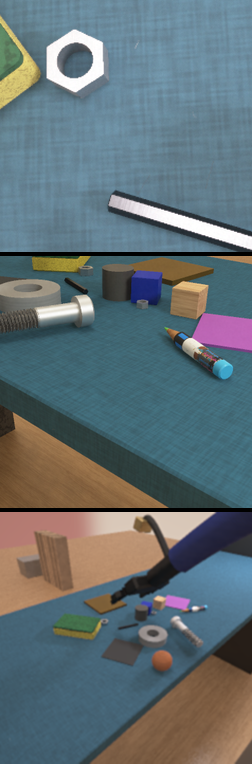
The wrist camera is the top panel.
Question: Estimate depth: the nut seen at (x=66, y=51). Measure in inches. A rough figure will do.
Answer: 10 inches

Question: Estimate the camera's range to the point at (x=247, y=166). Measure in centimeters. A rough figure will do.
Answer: 24 centimeters

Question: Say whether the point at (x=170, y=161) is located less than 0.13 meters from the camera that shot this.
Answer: Nope

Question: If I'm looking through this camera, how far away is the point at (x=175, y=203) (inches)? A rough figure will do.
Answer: 9 inches

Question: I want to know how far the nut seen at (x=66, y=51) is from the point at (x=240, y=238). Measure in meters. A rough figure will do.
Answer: 0.09 meters

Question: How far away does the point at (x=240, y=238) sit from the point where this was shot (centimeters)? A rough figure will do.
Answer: 23 centimeters

